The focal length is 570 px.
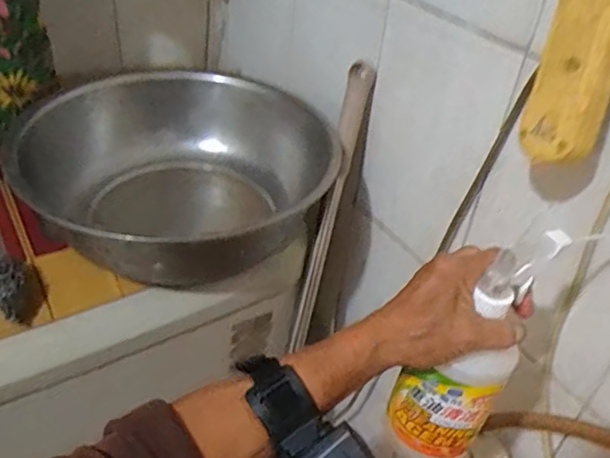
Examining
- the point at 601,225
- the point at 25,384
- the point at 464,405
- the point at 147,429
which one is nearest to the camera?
the point at 147,429

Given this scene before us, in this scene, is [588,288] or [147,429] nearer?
[147,429]

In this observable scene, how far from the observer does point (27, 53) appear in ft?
2.281

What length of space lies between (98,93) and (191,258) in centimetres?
32.2

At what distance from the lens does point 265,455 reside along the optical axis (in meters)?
0.366

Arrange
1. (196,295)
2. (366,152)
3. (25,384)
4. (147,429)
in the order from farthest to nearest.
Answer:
(366,152) → (196,295) → (25,384) → (147,429)

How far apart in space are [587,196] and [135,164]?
576mm

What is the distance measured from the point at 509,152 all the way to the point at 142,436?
43.3 cm

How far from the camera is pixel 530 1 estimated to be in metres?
0.518

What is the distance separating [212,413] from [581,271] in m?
0.373

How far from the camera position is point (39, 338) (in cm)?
60.9

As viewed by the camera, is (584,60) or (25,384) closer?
(584,60)

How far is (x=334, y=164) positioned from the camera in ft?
2.154

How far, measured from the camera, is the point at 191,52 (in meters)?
1.006

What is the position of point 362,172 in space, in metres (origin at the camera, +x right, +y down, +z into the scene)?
(0.081, -0.079, 0.802)

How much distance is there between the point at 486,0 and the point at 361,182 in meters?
0.311

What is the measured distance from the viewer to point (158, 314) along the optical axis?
66.0 centimetres

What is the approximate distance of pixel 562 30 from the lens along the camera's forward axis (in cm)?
44.1

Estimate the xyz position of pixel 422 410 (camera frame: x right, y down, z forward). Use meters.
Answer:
(0.088, 0.137, 0.433)

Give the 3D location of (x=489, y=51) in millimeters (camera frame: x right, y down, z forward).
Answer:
(184, -177, 575)

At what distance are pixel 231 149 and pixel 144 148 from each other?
0.123 m

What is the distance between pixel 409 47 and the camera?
2.192 ft
